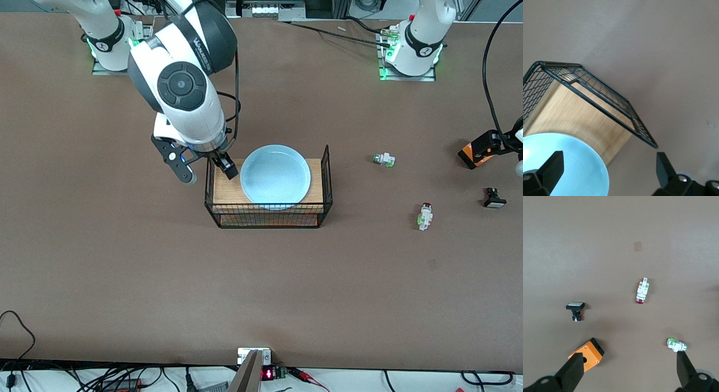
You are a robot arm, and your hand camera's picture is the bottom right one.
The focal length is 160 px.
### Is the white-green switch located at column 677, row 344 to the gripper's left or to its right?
right

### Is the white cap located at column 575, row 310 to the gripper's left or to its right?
left

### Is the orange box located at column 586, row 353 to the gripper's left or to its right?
left

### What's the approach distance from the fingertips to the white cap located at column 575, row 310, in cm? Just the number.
33.8

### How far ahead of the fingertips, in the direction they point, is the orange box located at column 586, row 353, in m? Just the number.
0.311

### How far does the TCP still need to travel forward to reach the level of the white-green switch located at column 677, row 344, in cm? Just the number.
33.2

